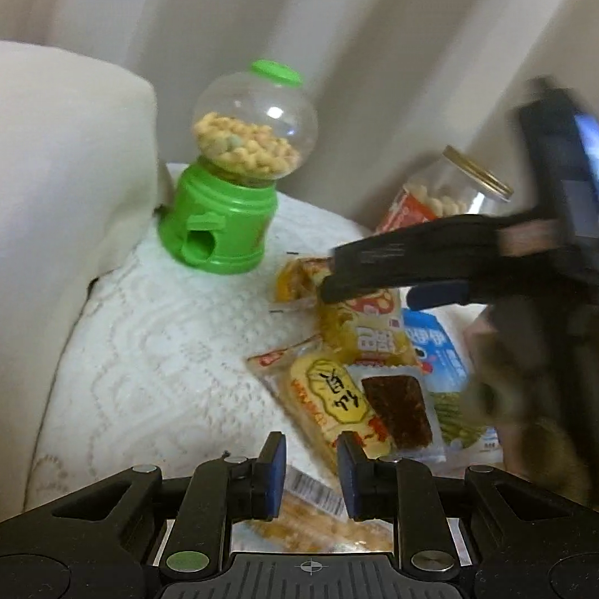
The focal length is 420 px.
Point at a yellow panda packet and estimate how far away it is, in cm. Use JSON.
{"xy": [362, 330], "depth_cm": 27.8}
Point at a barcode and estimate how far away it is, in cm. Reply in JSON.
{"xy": [307, 488], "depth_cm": 18.0}
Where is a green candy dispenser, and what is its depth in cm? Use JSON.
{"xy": [254, 130], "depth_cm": 24.1}
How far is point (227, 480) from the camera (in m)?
0.090
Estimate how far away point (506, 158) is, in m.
0.438
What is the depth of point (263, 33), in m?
0.309
